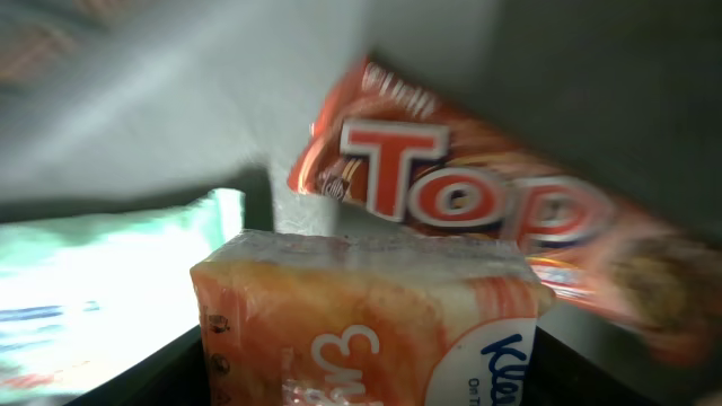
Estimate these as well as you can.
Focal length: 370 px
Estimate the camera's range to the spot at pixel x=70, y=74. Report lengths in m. 0.132
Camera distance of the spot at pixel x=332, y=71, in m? 0.130
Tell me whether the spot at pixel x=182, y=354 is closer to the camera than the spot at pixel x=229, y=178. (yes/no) Yes.
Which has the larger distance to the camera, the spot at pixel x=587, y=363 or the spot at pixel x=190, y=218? spot at pixel x=190, y=218
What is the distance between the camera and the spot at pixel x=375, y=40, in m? 0.127
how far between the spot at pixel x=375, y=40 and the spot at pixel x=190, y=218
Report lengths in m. 0.090
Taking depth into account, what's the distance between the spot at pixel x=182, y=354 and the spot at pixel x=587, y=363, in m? 0.077
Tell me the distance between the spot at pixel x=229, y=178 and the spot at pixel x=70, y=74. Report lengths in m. 0.067
